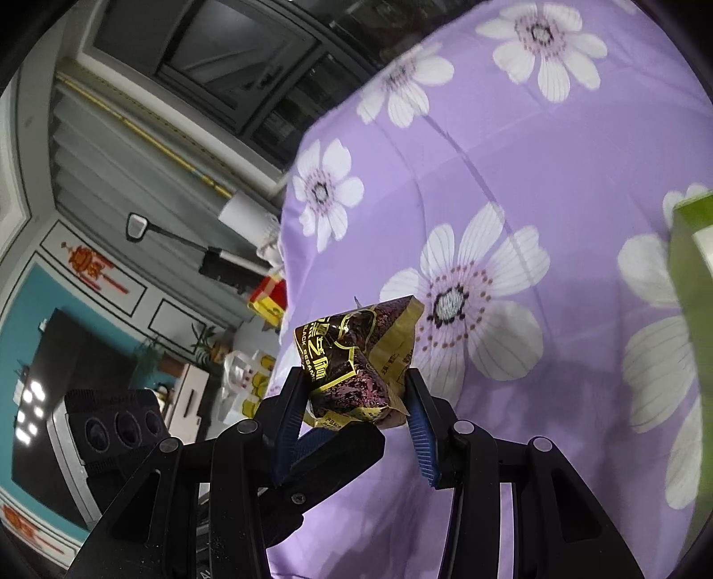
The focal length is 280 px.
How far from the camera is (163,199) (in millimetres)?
1172

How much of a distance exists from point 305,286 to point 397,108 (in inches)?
16.58

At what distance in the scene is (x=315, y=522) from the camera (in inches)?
9.16

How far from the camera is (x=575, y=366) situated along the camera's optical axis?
0.153 meters

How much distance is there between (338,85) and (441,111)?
79.1 cm

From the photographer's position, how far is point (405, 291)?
1.134ft

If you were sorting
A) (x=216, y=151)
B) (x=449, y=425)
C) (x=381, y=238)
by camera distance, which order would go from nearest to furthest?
(x=449, y=425) → (x=381, y=238) → (x=216, y=151)

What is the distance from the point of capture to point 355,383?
99 mm

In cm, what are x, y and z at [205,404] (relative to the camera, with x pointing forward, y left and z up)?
(170.4, 109.7, -73.7)

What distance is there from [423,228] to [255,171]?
110.9 cm

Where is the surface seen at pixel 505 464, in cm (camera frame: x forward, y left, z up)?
(6.2, -4.4, -4.7)

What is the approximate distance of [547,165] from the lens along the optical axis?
251mm

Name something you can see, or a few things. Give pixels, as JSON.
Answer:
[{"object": "green box", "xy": [693, 267]}]

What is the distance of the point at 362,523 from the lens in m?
0.200

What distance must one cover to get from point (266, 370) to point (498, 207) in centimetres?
82.1

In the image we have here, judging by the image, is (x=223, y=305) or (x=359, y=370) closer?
(x=359, y=370)

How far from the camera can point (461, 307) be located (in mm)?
270

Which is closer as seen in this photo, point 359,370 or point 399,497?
point 359,370
